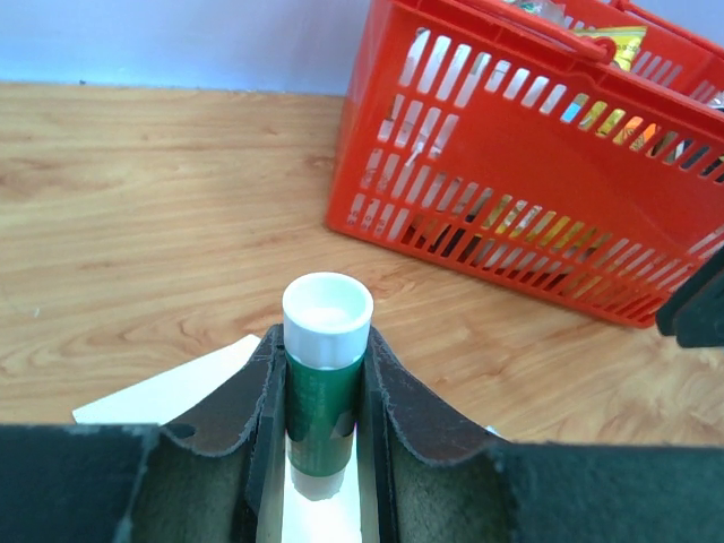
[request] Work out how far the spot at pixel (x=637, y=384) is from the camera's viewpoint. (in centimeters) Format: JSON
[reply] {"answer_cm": 50.5}
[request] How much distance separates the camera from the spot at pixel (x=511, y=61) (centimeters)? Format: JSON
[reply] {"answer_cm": 34.1}
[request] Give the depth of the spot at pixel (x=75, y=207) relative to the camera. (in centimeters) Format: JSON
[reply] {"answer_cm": 38.6}
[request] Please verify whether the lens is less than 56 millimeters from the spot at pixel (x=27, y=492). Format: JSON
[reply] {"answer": true}
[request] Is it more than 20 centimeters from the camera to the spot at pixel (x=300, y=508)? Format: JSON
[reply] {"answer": true}
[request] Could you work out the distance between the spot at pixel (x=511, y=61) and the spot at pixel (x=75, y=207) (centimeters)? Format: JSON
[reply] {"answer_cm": 35.3}
